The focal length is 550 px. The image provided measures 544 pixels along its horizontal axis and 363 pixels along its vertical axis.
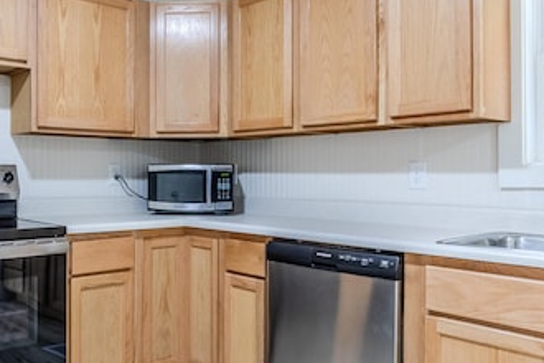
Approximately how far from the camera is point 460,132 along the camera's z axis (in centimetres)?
254

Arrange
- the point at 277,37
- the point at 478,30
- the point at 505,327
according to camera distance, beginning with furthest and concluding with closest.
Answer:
the point at 277,37
the point at 478,30
the point at 505,327

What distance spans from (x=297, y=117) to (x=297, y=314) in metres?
0.97

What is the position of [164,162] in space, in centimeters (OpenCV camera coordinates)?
(-72, -13, 354)

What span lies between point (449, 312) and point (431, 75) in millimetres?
931

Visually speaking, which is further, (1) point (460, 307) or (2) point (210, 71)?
(2) point (210, 71)

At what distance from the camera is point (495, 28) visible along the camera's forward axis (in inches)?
90.0

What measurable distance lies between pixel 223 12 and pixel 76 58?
0.88 m

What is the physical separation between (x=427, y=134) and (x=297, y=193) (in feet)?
2.70

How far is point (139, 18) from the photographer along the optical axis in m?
2.99

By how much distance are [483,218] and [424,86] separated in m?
0.61

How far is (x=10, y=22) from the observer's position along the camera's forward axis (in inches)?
96.3

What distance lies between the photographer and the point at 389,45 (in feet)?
7.88

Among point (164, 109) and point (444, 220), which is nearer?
point (444, 220)

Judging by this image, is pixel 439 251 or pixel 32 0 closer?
pixel 439 251

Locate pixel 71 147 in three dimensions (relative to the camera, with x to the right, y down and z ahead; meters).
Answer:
(-1.16, -0.19, 3.02)

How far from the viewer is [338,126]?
2614mm

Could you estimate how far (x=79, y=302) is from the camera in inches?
96.2

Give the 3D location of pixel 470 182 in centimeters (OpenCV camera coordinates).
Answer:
(83, 0, 252)

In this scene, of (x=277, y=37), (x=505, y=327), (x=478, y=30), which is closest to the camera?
(x=505, y=327)

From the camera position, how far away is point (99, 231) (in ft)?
8.19

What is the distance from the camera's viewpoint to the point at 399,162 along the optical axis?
9.02 feet

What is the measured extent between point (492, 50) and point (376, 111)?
0.49 meters
